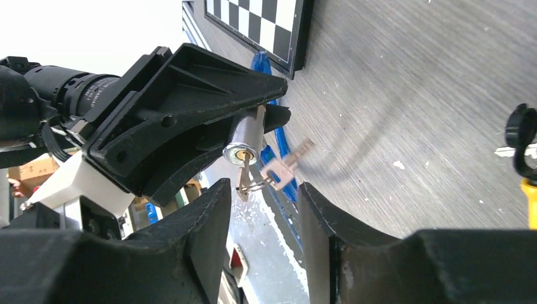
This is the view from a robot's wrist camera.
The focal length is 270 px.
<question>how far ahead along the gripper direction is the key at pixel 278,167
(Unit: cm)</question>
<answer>5.7 cm</answer>
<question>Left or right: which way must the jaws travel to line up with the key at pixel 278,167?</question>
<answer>right</answer>
